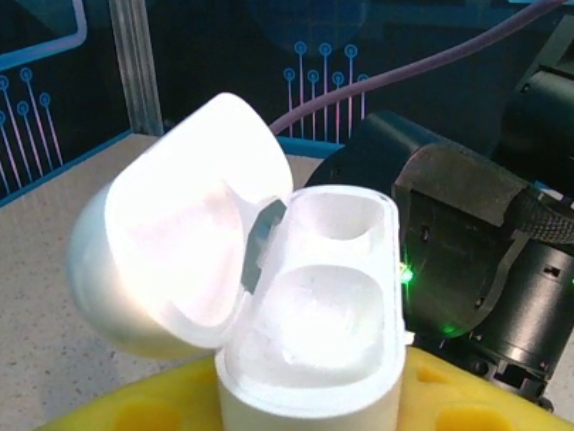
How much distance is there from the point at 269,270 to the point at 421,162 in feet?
0.335

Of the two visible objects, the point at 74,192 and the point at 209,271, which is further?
the point at 74,192

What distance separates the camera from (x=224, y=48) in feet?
2.631

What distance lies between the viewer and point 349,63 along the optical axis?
0.737 m

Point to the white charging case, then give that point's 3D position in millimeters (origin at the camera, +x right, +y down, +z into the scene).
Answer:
(315,325), at (3, 13, 65)

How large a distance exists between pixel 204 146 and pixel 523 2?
2.141 ft

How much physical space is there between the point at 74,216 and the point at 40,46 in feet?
0.807

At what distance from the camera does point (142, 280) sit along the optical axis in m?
0.054

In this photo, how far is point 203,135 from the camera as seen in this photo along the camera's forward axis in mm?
83

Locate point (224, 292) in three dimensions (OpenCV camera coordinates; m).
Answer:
(-0.007, 0.009, 0.065)

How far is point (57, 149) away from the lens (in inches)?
30.34

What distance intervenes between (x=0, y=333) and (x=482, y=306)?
16.16 inches

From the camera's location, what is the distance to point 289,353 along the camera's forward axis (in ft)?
0.202

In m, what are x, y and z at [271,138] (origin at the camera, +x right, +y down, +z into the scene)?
(-0.003, -0.014, 0.100)

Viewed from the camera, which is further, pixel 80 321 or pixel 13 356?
pixel 80 321

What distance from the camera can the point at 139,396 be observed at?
7.0 centimetres

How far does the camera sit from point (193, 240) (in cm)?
6.6

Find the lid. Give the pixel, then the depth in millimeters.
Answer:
[173,226], 64 millimeters
